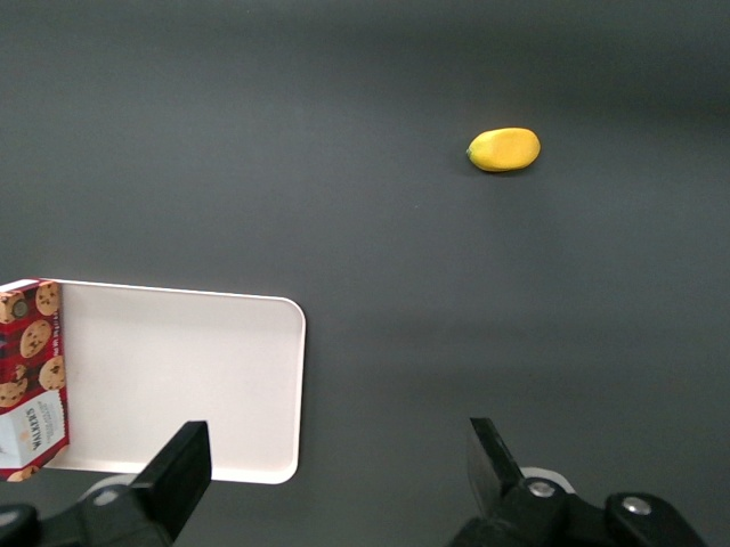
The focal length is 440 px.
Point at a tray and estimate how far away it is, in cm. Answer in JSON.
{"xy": [161, 358], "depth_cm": 55.7}
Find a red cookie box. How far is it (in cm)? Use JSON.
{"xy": [34, 403], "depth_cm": 50.6}
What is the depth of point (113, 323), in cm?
54.9
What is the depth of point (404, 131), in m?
0.530
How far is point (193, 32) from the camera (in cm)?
50.9
